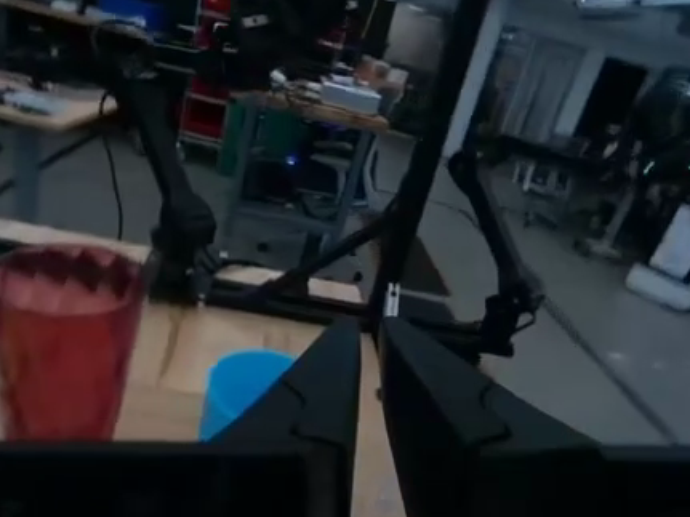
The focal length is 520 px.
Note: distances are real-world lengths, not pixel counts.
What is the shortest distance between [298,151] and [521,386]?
1.788 meters

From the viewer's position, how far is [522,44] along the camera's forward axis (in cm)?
493.8

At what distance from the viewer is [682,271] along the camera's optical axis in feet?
14.283

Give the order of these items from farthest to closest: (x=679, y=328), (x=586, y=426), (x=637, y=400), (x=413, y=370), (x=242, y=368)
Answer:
(x=679, y=328) > (x=637, y=400) > (x=586, y=426) > (x=242, y=368) > (x=413, y=370)

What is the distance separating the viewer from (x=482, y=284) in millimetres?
3502

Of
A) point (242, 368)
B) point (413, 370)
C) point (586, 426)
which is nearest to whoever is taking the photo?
point (413, 370)

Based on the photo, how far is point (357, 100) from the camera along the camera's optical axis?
10.542 ft

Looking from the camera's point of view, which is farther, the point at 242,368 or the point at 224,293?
the point at 224,293

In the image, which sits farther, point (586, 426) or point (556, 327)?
point (556, 327)

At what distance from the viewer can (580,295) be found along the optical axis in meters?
4.118

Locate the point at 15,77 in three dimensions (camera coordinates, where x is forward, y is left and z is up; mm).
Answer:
(2723, 1799, 987)

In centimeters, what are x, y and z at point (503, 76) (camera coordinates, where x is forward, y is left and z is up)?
(504.2, -152.7, 176.5)

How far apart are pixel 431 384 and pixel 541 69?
552.6 cm

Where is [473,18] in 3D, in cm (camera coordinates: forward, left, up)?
(78.1, -19.2, 36.1)

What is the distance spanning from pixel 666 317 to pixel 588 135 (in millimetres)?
1872

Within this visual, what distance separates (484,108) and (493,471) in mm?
5406

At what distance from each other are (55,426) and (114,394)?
39mm

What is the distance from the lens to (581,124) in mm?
5005

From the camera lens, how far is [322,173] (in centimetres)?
313.8

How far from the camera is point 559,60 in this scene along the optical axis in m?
4.903

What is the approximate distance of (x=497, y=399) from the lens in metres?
0.070

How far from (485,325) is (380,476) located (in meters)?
0.451

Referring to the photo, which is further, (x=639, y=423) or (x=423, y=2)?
(x=423, y=2)
